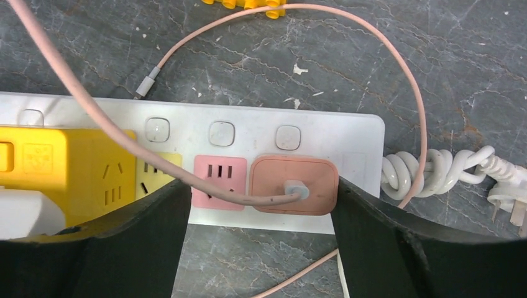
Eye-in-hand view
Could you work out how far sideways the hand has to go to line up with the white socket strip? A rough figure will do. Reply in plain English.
Relative to the jaws, the side-to-side position of the white socket strip is 2 in to the right.
